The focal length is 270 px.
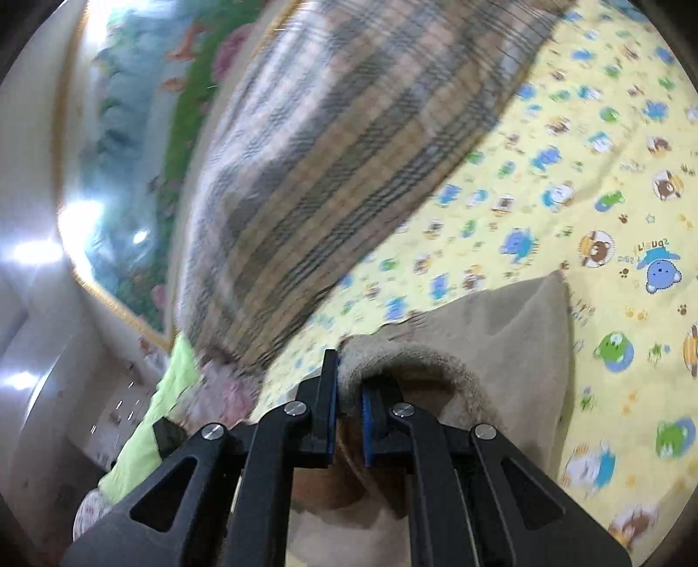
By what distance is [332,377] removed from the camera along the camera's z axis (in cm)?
9.5

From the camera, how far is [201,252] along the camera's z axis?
552 millimetres

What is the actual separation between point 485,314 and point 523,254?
0.222ft

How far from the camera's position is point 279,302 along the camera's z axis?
0.591m

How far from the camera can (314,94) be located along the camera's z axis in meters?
0.331

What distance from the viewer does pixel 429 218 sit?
37.4 cm

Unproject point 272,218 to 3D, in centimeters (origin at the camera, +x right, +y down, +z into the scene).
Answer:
(-13.4, -12.6, 45.9)

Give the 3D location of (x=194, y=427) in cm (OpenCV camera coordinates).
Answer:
(-45.1, 41.2, 62.6)

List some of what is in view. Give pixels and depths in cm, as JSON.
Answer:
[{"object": "plaid blanket", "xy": [331, 144], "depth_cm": 36.2}]

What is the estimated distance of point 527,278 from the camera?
0.191 m

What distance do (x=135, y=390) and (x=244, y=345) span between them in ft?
9.152

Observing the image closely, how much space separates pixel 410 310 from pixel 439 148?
0.795ft

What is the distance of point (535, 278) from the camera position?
179 millimetres

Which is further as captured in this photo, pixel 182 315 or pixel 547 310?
pixel 182 315

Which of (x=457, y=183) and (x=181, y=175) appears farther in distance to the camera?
(x=181, y=175)

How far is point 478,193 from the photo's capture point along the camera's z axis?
0.296 m

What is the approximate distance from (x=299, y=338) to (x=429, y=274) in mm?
369

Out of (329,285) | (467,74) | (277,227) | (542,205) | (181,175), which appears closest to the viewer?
(542,205)
